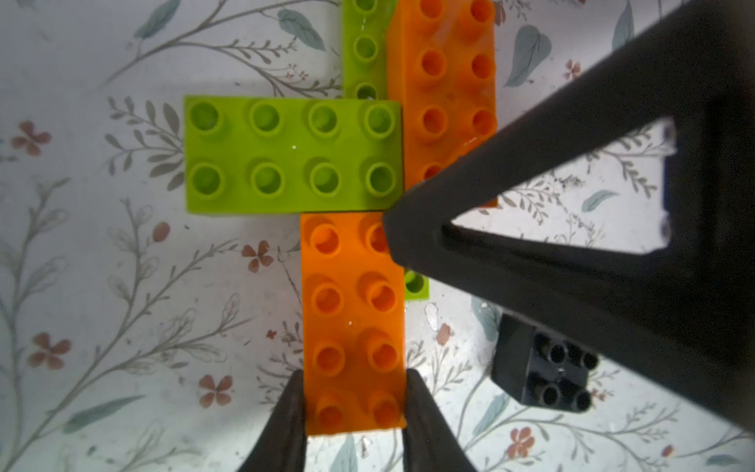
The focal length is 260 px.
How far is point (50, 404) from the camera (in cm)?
9.7
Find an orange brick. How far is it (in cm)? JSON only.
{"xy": [352, 279], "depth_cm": 8.2}
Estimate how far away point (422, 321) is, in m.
0.118
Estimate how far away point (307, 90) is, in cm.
10.9
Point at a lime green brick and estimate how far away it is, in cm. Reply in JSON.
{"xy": [279, 154], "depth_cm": 8.1}
